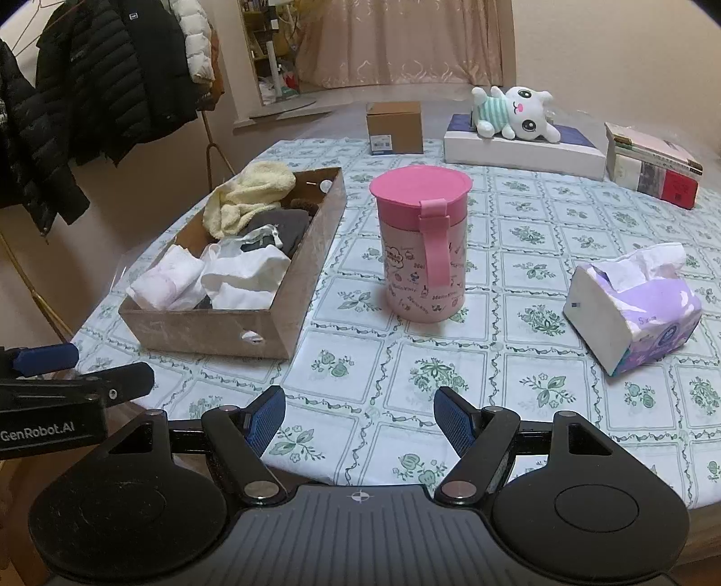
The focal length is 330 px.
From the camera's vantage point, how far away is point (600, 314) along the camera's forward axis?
0.829 ft

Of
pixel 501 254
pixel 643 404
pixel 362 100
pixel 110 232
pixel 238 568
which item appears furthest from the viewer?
pixel 362 100

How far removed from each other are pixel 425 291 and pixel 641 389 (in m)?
0.24

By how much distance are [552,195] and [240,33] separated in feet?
6.49

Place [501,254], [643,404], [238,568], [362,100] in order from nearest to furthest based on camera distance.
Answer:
[238,568]
[643,404]
[501,254]
[362,100]

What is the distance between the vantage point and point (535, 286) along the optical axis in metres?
0.36

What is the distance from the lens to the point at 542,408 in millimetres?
252

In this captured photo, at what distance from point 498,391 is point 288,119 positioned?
1.76 metres

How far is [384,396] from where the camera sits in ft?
0.95

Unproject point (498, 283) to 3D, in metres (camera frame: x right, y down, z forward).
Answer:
(0.163, -0.034, 0.373)

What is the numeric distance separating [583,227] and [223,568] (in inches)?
22.54

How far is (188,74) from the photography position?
0.85 meters

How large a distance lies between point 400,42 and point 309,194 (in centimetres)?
194.5

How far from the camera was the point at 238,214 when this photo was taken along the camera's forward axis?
18.52 inches

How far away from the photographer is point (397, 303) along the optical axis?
348mm

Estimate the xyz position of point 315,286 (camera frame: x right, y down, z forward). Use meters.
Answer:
(-0.053, -0.031, 0.406)

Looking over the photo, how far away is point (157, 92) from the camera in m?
0.75

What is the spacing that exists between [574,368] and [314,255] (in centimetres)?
31.2

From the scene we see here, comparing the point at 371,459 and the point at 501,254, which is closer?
the point at 371,459

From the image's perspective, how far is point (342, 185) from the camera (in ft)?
1.72

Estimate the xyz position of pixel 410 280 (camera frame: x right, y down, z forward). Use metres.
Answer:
(0.048, -0.030, 0.317)

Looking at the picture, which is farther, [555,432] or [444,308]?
[444,308]

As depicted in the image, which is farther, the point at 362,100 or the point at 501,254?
the point at 362,100
